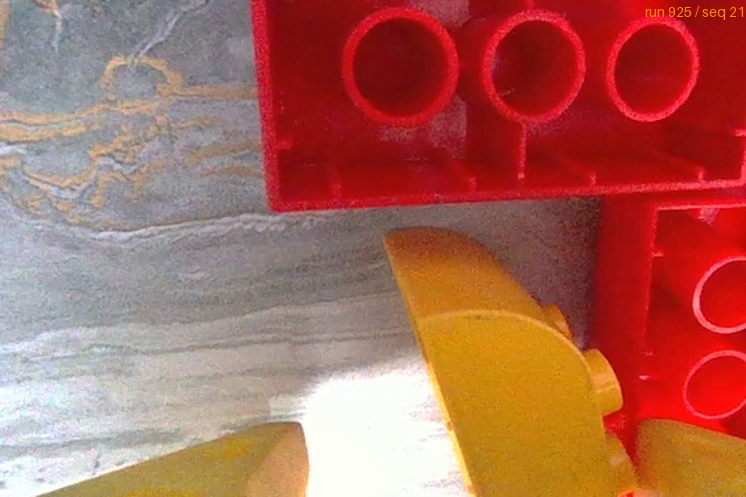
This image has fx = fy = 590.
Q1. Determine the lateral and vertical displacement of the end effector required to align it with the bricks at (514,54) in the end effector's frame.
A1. Right 0.6 centimetres and up 5.9 centimetres.

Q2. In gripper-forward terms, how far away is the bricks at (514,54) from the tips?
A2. 1.6 centimetres.

